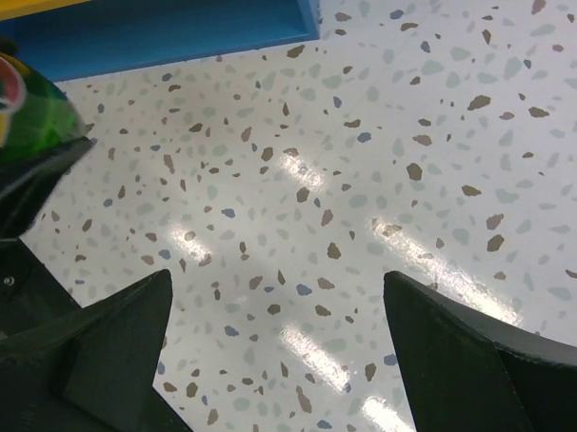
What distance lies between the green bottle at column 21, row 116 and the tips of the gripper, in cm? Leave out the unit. 16.5
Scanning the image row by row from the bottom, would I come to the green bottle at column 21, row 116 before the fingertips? no
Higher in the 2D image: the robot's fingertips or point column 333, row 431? the robot's fingertips
